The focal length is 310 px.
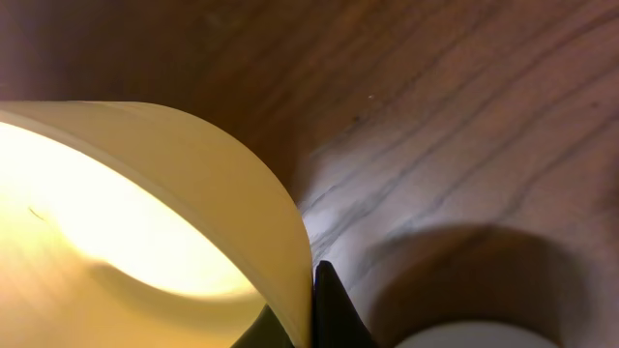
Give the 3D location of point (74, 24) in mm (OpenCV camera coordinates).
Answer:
(-85, -54, 114)

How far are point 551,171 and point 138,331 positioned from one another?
0.173 m

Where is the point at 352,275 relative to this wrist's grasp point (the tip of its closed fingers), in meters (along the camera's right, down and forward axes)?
(0.022, 0.013, 0.051)

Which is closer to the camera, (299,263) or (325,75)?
(299,263)

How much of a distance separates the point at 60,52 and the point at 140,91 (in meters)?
0.033

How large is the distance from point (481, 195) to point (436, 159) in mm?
24

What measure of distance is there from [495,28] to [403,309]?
0.409ft

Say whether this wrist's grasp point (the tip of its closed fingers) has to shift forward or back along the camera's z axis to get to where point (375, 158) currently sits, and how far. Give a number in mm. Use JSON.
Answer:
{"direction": "forward", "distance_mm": 27}

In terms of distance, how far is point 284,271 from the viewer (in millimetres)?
74

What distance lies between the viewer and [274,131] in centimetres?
12.2

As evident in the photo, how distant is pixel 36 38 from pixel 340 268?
154 millimetres

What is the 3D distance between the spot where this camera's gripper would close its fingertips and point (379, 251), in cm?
5.5

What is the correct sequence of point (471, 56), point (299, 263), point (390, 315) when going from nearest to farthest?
point (299, 263)
point (471, 56)
point (390, 315)

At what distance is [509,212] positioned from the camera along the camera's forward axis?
0.409 ft

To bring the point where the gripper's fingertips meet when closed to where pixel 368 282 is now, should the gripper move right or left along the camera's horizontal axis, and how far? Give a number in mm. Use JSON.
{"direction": "right", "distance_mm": 29}

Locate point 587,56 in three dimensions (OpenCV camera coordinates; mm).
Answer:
(90, -37, 100)

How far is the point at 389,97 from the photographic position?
112mm

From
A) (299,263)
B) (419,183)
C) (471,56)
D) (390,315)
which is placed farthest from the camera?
(390,315)

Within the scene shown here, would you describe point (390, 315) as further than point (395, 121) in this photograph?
Yes

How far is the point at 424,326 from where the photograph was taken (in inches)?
6.05

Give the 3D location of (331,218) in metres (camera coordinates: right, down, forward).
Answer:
(0.011, 0.020, 0.135)

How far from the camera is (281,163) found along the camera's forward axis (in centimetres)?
12.7

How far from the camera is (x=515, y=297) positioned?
0.141 m

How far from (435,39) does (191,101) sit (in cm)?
9.0

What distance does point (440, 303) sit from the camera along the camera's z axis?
14.7cm

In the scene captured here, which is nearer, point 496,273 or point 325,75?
point 325,75

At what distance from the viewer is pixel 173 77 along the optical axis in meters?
0.117
